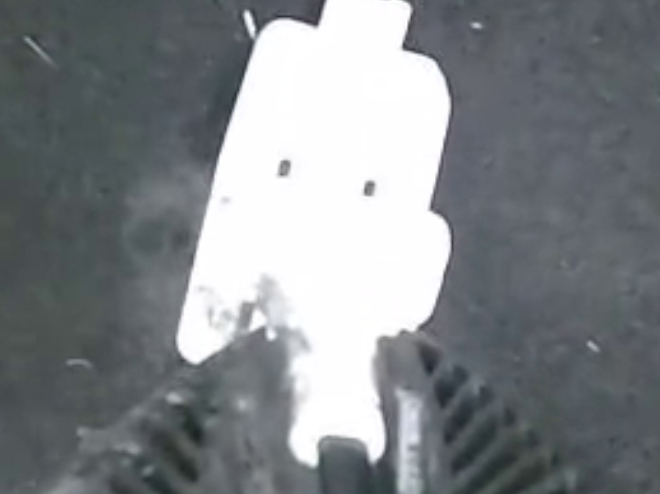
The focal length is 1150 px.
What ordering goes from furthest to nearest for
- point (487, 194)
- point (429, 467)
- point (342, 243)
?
point (487, 194)
point (342, 243)
point (429, 467)

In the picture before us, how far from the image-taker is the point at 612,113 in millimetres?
168

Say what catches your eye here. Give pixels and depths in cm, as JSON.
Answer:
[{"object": "white plug", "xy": [322, 197], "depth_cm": 14.9}]

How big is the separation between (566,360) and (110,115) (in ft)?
0.26

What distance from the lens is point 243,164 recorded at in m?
0.15

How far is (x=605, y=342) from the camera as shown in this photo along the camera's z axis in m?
0.18

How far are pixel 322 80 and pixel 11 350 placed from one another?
0.226 ft

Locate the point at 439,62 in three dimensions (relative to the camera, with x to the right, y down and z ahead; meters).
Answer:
(0.016, -0.026, 0.164)

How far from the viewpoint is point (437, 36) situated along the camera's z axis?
0.534ft

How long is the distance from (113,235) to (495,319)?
60mm

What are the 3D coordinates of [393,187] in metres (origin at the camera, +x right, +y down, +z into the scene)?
(0.008, -0.008, 0.150)

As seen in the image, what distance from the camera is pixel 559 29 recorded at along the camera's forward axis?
162mm

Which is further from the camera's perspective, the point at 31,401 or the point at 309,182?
the point at 31,401

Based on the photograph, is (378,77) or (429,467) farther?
(378,77)

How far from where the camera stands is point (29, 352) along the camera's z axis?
0.18 m

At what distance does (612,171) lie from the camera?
0.17 m

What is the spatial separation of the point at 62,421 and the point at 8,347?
0.01m

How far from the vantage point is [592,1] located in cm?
16.1
